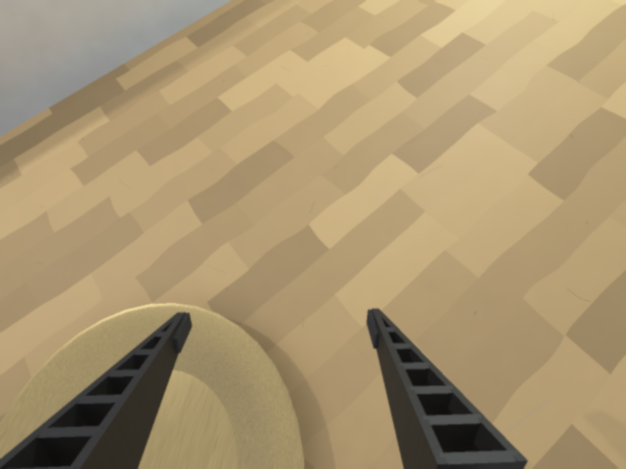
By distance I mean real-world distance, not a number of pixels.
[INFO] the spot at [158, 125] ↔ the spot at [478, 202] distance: 38 cm
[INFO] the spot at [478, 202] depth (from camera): 30 cm
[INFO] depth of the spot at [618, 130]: 31 cm
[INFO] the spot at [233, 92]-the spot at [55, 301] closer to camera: the spot at [55, 301]
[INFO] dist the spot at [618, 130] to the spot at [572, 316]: 21 cm
